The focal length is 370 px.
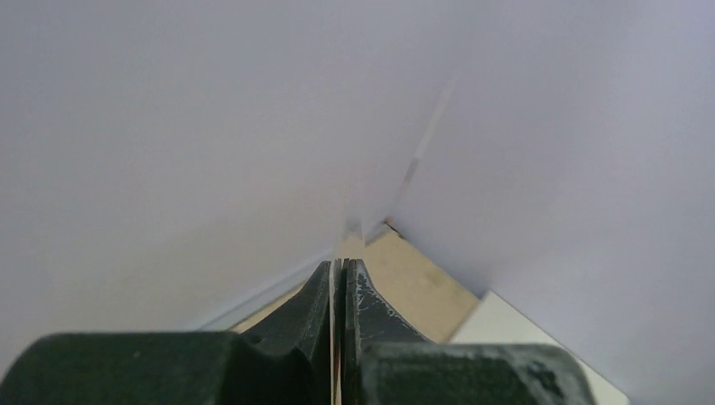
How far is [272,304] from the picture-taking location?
0.606m

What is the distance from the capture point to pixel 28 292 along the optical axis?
317 millimetres

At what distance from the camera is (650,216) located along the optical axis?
570 millimetres

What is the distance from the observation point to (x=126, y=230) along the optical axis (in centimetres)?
35.5

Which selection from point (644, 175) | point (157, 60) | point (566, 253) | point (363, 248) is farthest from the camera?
point (363, 248)

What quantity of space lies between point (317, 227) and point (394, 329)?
1.891 ft

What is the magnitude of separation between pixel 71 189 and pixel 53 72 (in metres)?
0.097

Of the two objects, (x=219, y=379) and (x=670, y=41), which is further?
(x=670, y=41)

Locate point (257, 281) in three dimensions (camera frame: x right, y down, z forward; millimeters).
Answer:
(-164, 130, 600)

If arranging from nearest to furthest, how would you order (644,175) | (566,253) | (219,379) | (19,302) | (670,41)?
(219,379) → (19,302) → (670,41) → (644,175) → (566,253)

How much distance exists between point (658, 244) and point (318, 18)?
617 mm

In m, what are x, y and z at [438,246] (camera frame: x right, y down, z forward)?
(0.189, 0.103, 0.848)

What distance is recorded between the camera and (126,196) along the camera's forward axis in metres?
0.335

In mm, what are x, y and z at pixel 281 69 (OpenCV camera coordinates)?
(-79, -139, 381)

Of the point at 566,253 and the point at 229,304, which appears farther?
the point at 566,253

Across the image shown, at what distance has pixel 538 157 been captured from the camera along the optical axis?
25.64 inches

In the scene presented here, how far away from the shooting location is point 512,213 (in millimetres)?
714

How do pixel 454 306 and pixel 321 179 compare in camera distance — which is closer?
pixel 321 179

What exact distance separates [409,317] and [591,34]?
55.1 centimetres

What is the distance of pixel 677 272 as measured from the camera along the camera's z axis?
56.9 centimetres

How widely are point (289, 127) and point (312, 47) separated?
0.097 m

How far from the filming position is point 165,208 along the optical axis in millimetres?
374

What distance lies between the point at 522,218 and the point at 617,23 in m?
0.349
